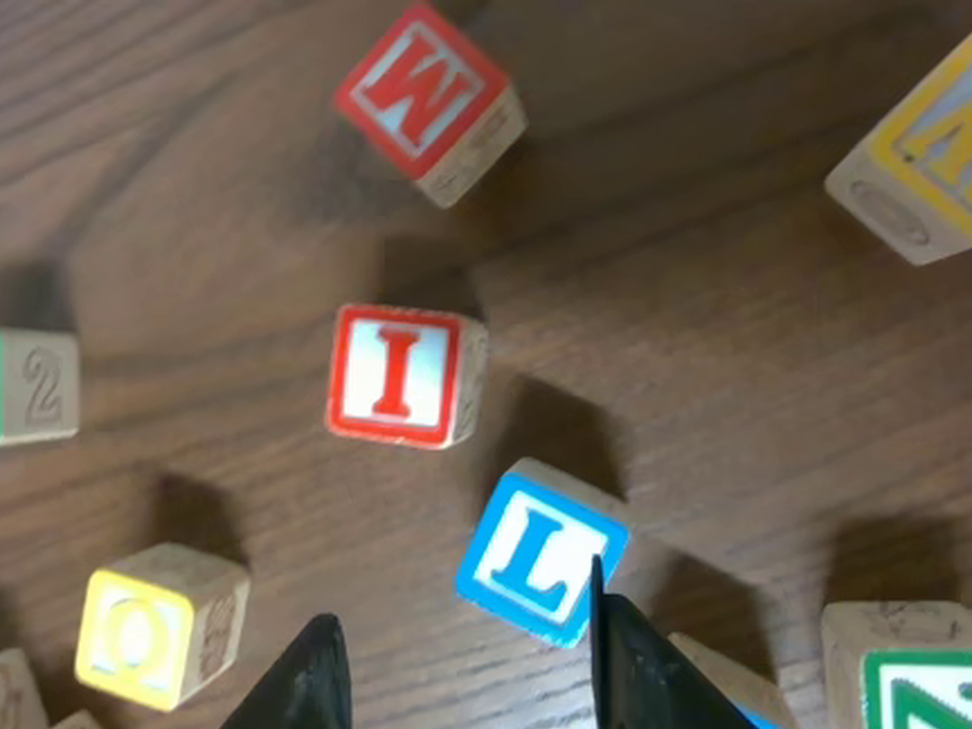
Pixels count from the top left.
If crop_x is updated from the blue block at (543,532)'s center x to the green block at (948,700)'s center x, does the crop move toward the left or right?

Right

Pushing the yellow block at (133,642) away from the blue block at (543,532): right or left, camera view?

Left

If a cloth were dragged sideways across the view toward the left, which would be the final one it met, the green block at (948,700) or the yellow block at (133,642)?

The yellow block

